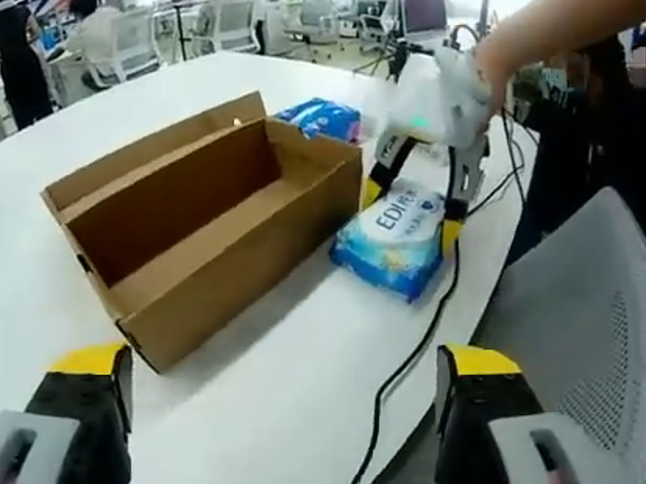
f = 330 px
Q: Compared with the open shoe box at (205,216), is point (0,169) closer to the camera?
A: No.
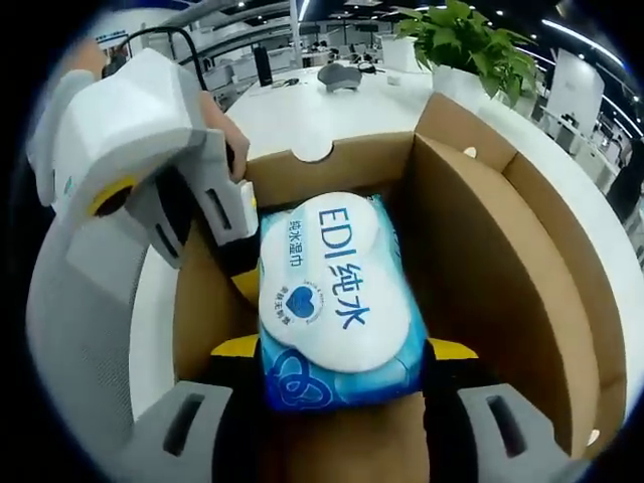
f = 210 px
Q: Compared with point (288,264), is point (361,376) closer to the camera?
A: Yes.
